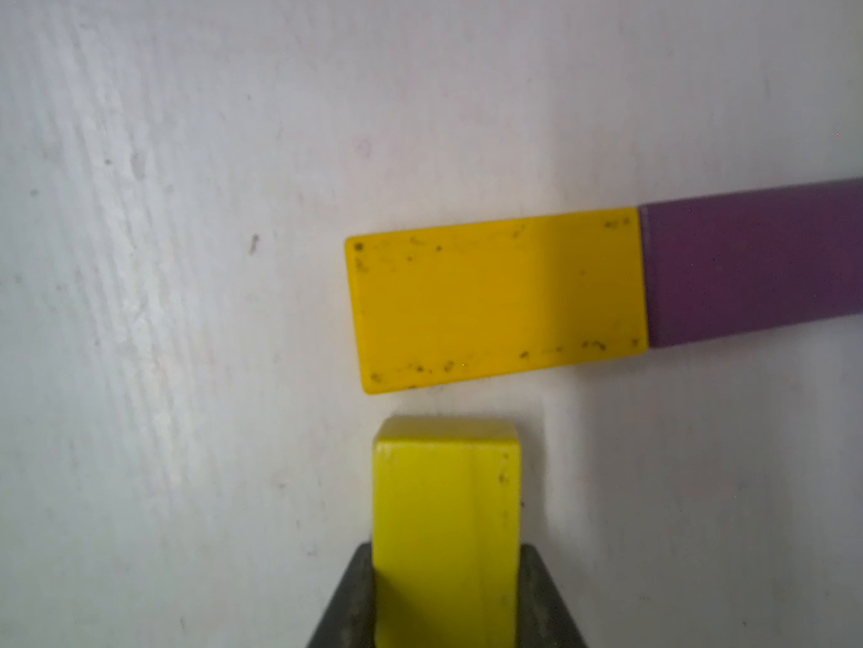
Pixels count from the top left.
- Give the depth of the bright yellow rectangular block at x=478, y=300 relative to the camera. No need to be exact.
- 3 inches
